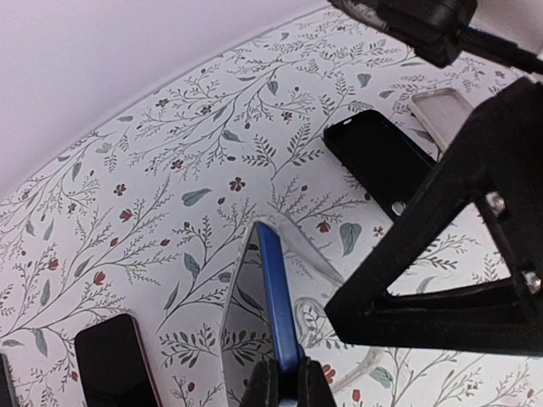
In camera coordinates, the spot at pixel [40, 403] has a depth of 0.243 metres.
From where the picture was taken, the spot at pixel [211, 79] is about 0.456 metres away.
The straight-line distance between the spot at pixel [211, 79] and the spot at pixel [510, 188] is 0.451 metres.
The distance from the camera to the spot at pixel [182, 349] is 0.262 metres.
